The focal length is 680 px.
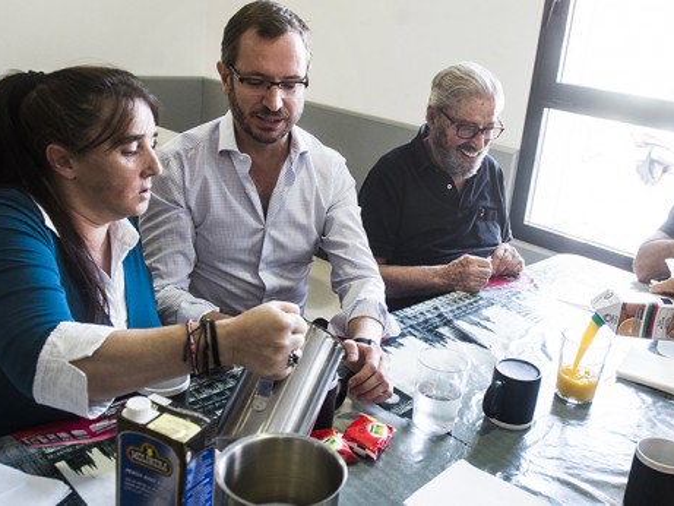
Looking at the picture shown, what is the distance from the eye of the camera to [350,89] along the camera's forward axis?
3.62 meters

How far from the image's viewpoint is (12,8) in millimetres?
3562

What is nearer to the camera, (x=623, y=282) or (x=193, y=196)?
(x=193, y=196)

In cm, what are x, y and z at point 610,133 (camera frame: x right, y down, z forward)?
(121, -53, 292)

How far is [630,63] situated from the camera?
278 cm

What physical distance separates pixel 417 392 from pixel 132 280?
60cm

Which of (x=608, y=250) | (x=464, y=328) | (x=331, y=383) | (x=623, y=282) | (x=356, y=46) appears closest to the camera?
(x=331, y=383)

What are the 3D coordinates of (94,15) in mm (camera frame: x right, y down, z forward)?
(-1334, -1311, 3840)

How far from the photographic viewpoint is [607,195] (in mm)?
3037

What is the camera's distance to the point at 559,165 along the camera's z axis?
122 inches

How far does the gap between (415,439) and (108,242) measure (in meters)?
0.68

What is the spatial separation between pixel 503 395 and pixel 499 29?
2228 millimetres

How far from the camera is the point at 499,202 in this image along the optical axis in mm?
2369

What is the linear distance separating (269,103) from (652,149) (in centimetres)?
189

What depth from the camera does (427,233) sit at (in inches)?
86.7

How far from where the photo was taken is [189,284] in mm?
1765

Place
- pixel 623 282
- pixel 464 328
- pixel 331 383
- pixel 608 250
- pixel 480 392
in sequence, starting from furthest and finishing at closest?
pixel 608 250 → pixel 623 282 → pixel 464 328 → pixel 480 392 → pixel 331 383

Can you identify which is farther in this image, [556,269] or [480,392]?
[556,269]

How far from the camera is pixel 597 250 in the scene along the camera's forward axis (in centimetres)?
295

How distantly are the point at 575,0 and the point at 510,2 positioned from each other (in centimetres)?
27

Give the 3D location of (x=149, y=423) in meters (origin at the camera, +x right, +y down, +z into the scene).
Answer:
(-0.21, 0.19, 0.77)

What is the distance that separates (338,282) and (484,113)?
748mm

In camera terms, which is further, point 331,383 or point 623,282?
point 623,282
